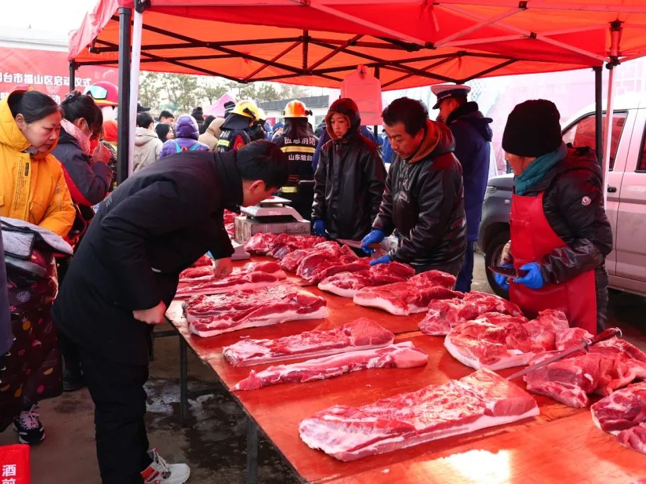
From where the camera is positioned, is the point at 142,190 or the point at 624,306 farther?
the point at 624,306

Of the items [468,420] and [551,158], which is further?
[551,158]

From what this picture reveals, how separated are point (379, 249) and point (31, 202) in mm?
2741

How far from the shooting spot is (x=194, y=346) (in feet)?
8.98

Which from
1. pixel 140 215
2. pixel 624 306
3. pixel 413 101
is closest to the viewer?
pixel 140 215

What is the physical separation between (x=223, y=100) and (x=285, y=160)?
433 inches

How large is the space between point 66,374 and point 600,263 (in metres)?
4.25

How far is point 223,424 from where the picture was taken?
168 inches

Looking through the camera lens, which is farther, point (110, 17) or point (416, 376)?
point (110, 17)

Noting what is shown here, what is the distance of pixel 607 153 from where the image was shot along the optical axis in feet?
18.6

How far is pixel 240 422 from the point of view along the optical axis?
14.1ft

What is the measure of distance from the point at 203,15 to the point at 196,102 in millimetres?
22862

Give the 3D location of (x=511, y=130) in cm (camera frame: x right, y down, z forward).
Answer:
(106, -63, 315)

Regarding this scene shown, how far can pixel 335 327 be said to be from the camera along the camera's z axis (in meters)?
3.01

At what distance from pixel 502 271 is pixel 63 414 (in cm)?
345

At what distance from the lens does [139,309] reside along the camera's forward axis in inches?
97.0

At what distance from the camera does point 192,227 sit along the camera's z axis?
2605 mm

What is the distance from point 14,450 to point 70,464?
2178 mm

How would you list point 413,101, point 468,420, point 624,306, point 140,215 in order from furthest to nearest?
1. point 624,306
2. point 413,101
3. point 140,215
4. point 468,420

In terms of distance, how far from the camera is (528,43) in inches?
205

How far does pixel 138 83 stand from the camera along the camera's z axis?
403 cm

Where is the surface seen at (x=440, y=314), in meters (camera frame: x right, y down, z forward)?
(0.62, 0.38, 2.95)

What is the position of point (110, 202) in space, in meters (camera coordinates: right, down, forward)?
(-0.98, -0.18, 2.62)
